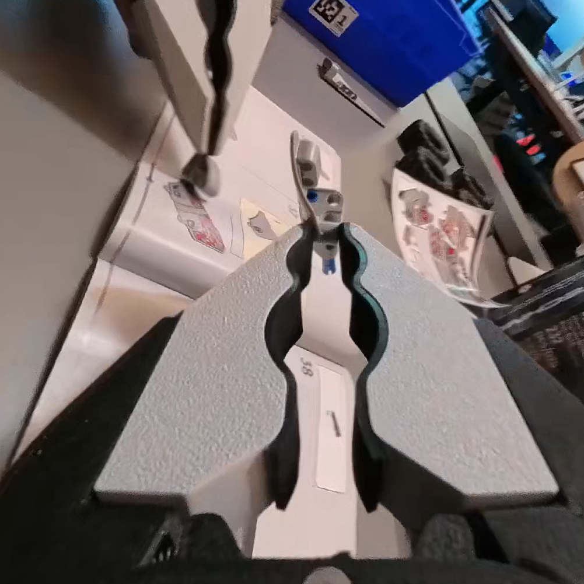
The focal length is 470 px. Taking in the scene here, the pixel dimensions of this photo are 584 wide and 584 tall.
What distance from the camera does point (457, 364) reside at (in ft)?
0.27

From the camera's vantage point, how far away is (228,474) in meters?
0.07

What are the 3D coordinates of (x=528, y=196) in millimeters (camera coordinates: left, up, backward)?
(-1198, 480, -2237)

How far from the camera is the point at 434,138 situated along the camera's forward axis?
478mm

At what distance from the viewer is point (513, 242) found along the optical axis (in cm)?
55.9

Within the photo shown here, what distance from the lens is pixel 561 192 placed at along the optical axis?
44.3 centimetres

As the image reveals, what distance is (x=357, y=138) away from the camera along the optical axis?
40.1 cm

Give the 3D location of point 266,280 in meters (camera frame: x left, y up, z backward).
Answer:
(0.005, 0.003, -0.106)

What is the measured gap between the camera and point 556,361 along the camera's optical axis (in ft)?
0.99

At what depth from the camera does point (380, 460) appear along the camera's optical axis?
0.231ft

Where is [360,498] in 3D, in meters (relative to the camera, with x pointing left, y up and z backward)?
(-0.031, -0.088, -0.204)

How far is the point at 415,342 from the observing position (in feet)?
0.29
